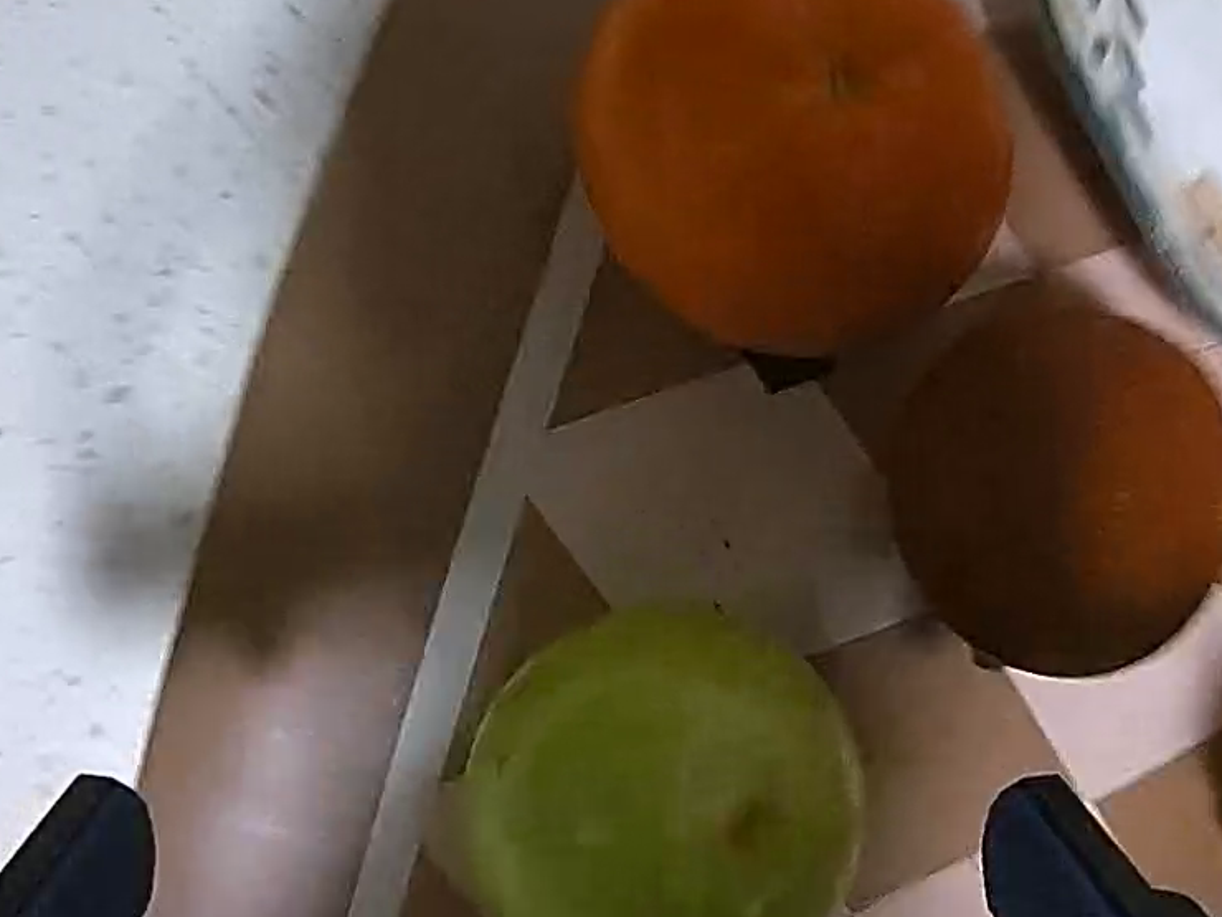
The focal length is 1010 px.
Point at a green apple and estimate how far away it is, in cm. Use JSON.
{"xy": [661, 777], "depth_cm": 10.6}
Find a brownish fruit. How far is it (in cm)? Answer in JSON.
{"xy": [1065, 486], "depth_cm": 11.8}
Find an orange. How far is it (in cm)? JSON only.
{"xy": [790, 121], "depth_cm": 11.4}
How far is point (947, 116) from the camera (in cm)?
11.8
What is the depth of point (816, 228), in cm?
11.9
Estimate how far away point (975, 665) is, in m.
0.163
